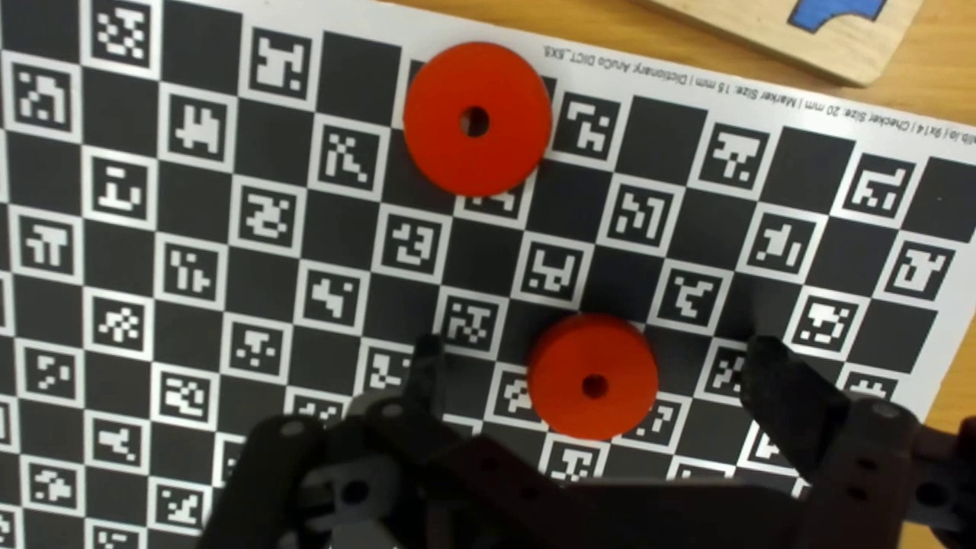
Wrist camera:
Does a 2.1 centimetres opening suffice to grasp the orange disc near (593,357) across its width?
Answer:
no
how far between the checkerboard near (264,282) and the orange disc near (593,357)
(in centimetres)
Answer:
9.5
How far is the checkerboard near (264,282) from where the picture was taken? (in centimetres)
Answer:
16.0
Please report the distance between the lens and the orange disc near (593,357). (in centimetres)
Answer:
15.0
